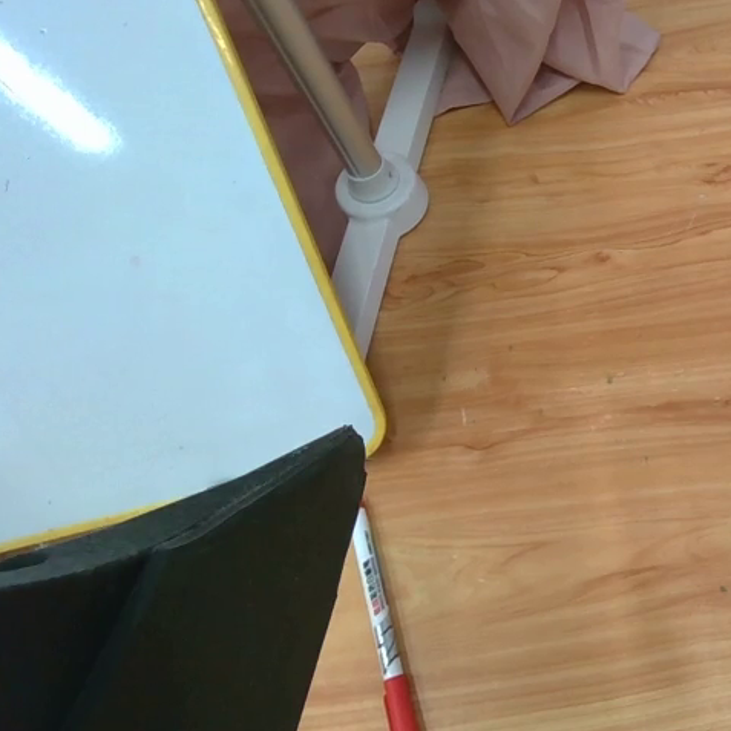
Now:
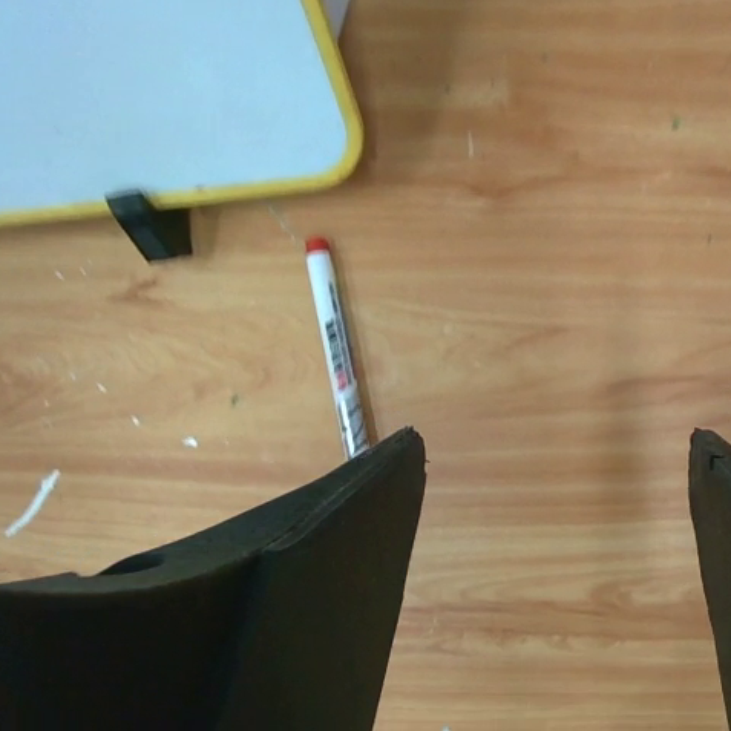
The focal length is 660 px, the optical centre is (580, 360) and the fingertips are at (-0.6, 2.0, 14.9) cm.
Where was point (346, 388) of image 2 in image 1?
[379, 613]
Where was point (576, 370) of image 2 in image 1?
[558, 574]
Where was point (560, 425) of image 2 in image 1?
[549, 622]
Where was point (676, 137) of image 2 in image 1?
[611, 388]
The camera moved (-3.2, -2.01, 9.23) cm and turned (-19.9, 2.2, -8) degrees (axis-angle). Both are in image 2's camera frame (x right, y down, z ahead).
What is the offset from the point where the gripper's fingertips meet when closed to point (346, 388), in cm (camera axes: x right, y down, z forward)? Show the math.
In image 1: (379, 613)
Lens distortion: small
Without the rotation = (379, 613) rotated by (19.9, -2.2, 8) degrees = (348, 345)
Parallax in y = 345 - 388 = -43 px
Pixels from centre = 345 - 360 = -15 px
Depth = (focal length · move down - pixels from centre · move ahead) / parallax = (660 · (-2.01) - (-15) · 9.23) / (-43) = (-1326.6 - (-138.45)) / (-43) = -1188.15 / (-43) = 27.6 cm
Right of the camera = (x - centre x) · depth / focal length = (346 - 580) · 27.6 / 660 = -9.8 cm
Down from the camera = (y - centre y) · depth / focal length = (388 - 360) · 27.6 / 660 = 1.2 cm
Offset = (right, down, depth) - fingertips = (-9.8, 1.2, 27.6) - (-0.6, 2.0, 14.9) = (-9.2, -0.8, 12.7) cm
If I closed now, would that point be between the fingertips? no
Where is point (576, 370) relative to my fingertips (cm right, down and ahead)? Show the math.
In image 1: (558, 574)
Lens distortion: small
Without the rotation = (558, 574) rotated by (19.9, -2.2, 8) degrees = (521, 332)
Parallax in x = 521 - 576 = -55 px
Pixels from centre = 521 - 580 = -59 px
Depth = (focal length · move right - pixels from centre · move ahead) / parallax = (660 · (-3.2) - (-59) · 9.23) / (-55) = (-2112 - (-544.57)) / (-55) = -1567.43 / (-55) = 28.5 cm
Right of the camera = (x - centre x) · depth / focal length = (576 - 580) · 28.5 / 660 = -0.2 cm
Down from the camera = (y - centre y) · depth / focal length = (370 - 360) · 28.5 / 660 = 0.4 cm
Offset = (right, down, depth) - fingertips = (-0.2, 0.4, 28.5) - (-0.6, 2.0, 14.9) = (0.4, -1.6, 13.6) cm
If I closed now, would that point be between the fingertips? no
